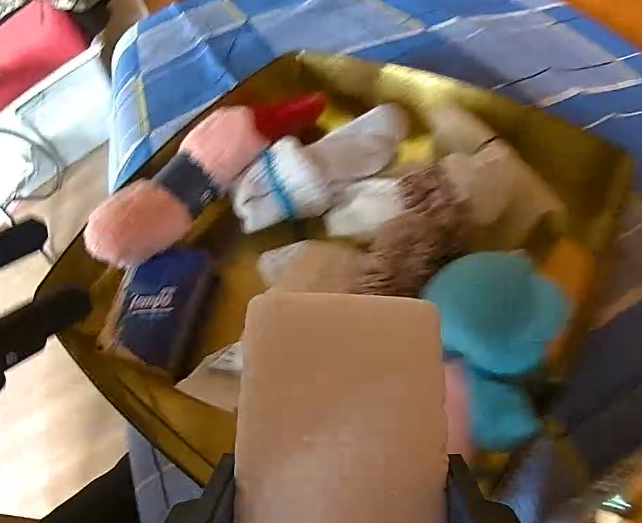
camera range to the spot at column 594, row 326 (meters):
0.20
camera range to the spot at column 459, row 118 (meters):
0.26
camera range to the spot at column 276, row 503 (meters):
0.09
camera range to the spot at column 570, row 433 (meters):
0.18
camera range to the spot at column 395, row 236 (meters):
0.21
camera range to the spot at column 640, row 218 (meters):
0.24
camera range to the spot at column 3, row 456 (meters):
0.81
